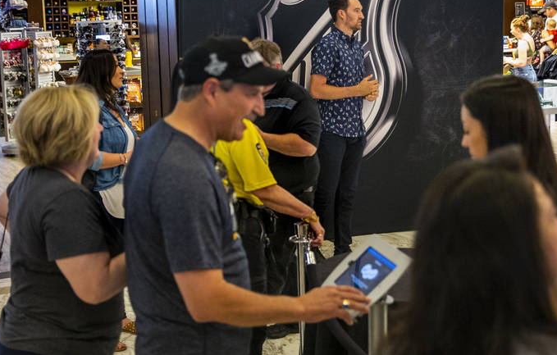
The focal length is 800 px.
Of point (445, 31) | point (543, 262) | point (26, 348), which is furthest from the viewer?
point (445, 31)

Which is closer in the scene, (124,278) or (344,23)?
(124,278)

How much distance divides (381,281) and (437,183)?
50 centimetres

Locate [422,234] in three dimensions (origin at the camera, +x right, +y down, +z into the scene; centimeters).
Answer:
(20, 8, 111)

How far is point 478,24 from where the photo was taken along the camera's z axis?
19.1 feet

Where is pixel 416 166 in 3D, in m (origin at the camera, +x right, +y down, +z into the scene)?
(1.01, -0.08, 5.85)

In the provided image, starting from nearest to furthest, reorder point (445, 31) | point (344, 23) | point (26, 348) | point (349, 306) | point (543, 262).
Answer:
point (543, 262)
point (349, 306)
point (26, 348)
point (344, 23)
point (445, 31)

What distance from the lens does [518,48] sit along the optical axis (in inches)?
317

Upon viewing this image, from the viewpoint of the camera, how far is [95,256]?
1851 mm

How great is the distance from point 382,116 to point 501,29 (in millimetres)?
1139

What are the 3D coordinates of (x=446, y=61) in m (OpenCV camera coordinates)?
(1.23, -0.84, 5.80)

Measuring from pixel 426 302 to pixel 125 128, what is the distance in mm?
2934

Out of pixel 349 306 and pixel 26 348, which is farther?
pixel 26 348

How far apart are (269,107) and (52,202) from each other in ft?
6.16

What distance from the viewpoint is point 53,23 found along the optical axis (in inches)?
491

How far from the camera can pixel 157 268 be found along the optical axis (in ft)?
5.60

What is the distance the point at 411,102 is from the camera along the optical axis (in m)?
5.77

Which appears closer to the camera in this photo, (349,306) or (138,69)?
(349,306)

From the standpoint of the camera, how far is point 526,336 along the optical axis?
1052mm

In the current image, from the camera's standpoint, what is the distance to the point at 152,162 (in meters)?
1.67

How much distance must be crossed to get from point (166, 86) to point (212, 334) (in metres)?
4.01

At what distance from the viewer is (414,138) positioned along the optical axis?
5.81 m

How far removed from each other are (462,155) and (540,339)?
501 centimetres
